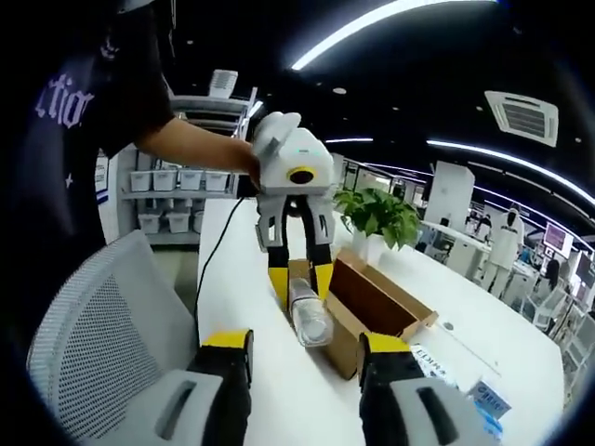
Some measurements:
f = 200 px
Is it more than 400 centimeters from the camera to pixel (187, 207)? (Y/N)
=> N
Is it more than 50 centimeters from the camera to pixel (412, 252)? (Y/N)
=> Y
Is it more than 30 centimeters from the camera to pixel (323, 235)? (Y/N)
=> N
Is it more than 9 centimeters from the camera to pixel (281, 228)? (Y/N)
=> Y
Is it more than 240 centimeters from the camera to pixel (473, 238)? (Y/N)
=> Y
